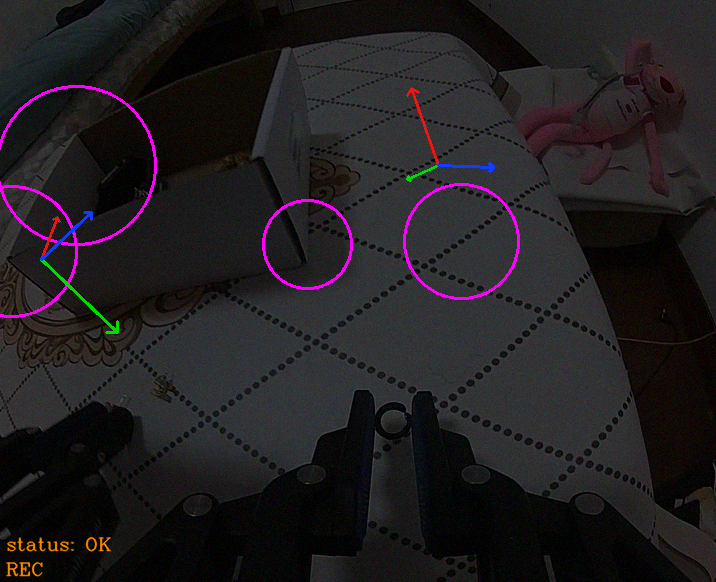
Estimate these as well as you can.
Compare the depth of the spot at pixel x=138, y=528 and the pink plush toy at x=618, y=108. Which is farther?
the pink plush toy at x=618, y=108
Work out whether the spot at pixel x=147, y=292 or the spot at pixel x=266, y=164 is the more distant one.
the spot at pixel x=147, y=292
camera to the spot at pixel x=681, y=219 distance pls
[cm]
50.7 centimeters
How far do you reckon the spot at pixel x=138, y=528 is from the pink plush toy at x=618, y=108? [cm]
80.9 centimeters
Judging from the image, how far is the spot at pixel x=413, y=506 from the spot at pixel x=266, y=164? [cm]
14.1 centimeters
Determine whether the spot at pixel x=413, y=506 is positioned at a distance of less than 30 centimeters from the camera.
yes
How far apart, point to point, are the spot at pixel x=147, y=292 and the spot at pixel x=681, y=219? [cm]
81.9 centimeters
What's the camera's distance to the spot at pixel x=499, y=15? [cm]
109.0 centimeters
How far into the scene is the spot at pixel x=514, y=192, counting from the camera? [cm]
19.1 centimeters
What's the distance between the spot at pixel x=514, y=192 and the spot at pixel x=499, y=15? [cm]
144.3 centimeters
